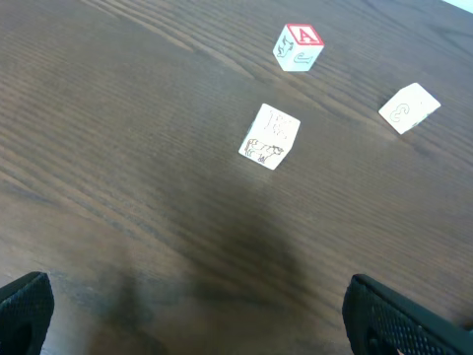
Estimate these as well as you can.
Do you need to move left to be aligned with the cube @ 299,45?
no

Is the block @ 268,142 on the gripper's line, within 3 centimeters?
no

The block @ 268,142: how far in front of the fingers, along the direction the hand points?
roughly 13.7 centimeters

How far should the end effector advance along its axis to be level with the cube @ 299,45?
roughly 23.2 centimeters

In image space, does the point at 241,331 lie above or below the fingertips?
below

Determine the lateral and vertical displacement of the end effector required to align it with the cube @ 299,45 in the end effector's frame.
9.1 centimeters right / 5.3 centimeters up

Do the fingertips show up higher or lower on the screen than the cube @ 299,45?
lower

